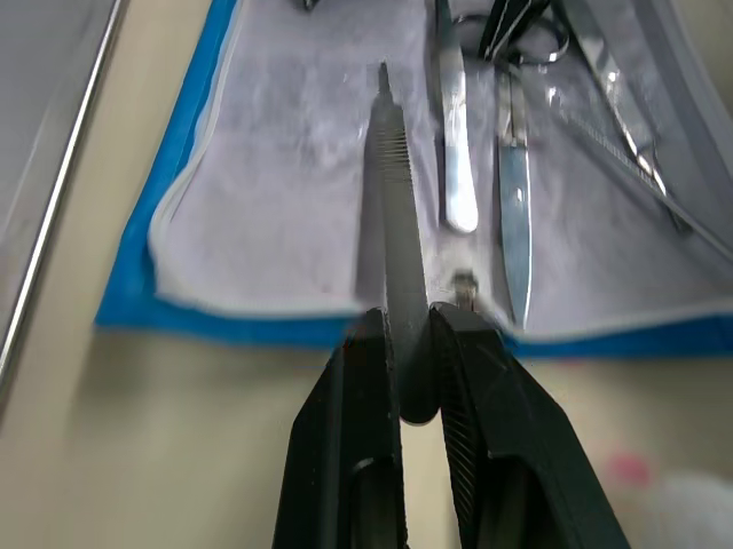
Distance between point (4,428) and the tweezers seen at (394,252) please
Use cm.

11.7 centimeters

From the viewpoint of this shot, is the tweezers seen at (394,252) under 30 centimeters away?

yep

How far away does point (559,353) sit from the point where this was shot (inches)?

4.6 inches

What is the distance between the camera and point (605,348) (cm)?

11.6 centimeters

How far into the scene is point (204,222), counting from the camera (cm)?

13.1 centimeters

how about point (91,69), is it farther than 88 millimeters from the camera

yep

